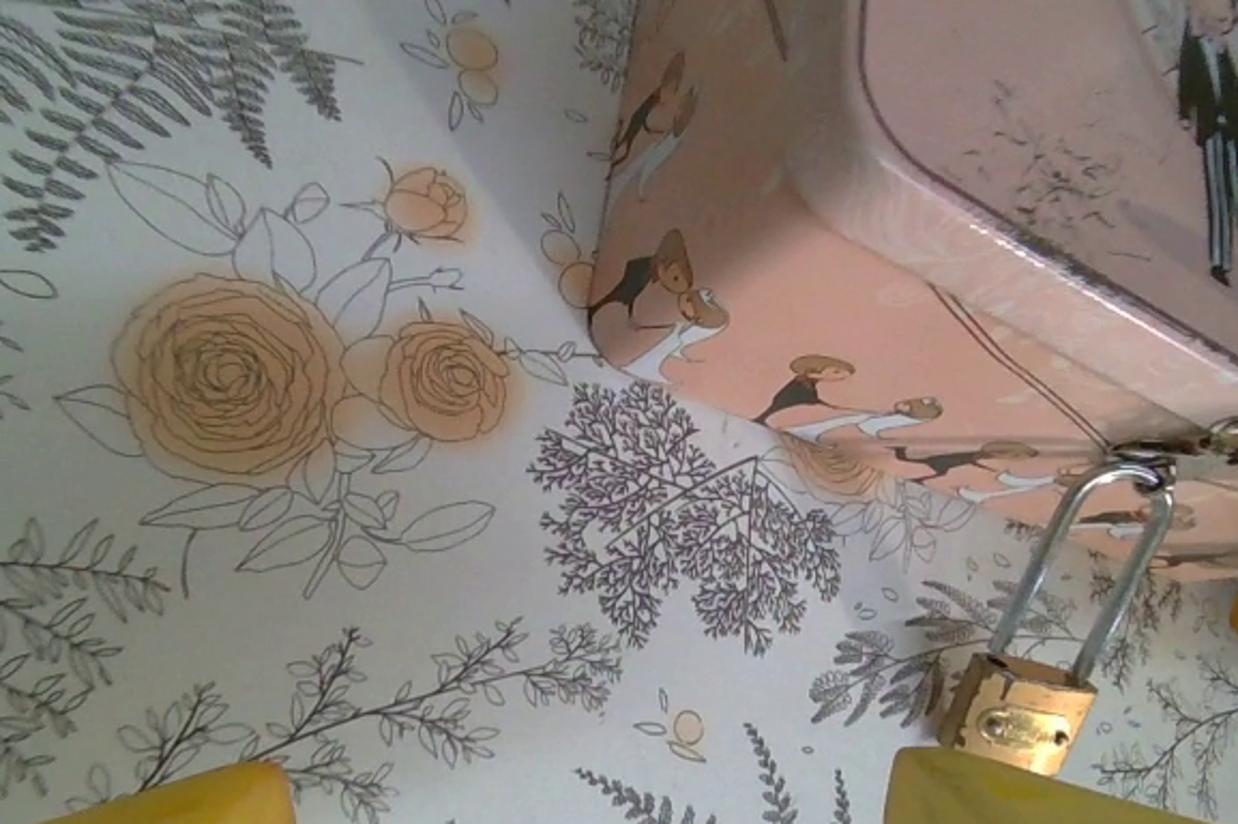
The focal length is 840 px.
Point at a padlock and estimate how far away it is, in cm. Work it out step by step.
Location: (1018, 711)
Endpoints: (1017, 589), (1112, 633)
Size in the image = sqrt((1112 - 1017)^2 + (633 - 589)^2) = 105 px
Real size: about 2.5 cm
Distance = focal length * real size / size in the image = 840 * 2.5 / 105 = 20.0 cm
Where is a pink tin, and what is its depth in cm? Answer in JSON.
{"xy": [932, 217], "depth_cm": 12.5}
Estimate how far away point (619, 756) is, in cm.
17.2
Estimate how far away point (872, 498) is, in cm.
22.2
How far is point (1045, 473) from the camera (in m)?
0.209
